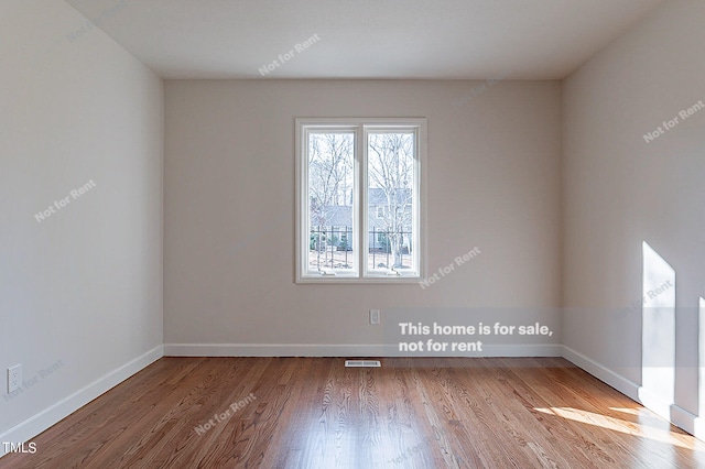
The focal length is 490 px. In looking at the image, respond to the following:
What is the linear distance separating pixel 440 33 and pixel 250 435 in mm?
2924

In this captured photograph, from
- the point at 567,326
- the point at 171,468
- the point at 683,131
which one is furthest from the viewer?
the point at 567,326

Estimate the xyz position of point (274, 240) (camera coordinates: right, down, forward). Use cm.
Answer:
(-71, 6, 455)

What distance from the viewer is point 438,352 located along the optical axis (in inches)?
180

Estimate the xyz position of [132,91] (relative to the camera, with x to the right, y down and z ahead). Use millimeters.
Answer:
(-1764, -1145, 3969)

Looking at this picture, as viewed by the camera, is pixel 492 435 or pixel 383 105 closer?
pixel 492 435

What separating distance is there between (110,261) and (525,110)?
373cm

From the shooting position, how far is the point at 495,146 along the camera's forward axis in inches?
179

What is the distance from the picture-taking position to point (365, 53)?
12.8ft

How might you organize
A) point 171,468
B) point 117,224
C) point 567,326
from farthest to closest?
point 567,326
point 117,224
point 171,468

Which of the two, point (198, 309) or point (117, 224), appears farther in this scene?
point (198, 309)

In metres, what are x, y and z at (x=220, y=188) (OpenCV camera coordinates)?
(-1.21, -0.42, 4.54)

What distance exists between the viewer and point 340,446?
103 inches

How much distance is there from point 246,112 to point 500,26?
7.60ft

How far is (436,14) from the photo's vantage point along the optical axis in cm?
323

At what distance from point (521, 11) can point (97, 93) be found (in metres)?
2.90

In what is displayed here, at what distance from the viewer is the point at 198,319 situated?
179 inches

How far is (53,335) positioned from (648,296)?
3.73m

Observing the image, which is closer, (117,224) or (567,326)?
(117,224)

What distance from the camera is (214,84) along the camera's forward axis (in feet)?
14.9

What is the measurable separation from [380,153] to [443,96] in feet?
2.54

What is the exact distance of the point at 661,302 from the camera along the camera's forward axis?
3096 millimetres

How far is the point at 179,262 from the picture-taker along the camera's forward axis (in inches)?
179
